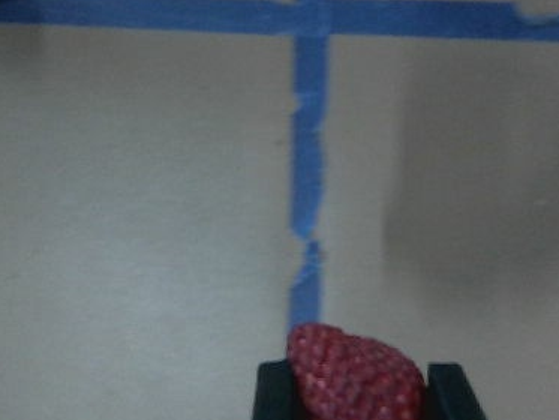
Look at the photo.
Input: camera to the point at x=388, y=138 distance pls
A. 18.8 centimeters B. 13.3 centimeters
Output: A
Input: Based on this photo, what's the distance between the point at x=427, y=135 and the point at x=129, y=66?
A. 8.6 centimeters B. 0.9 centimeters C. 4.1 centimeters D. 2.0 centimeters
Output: A
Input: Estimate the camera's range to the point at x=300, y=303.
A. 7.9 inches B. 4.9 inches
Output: A
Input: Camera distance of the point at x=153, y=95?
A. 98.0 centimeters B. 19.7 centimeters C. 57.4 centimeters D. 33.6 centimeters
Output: B
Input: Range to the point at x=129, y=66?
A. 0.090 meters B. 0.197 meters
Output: B
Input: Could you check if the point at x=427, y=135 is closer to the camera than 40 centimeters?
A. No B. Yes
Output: B
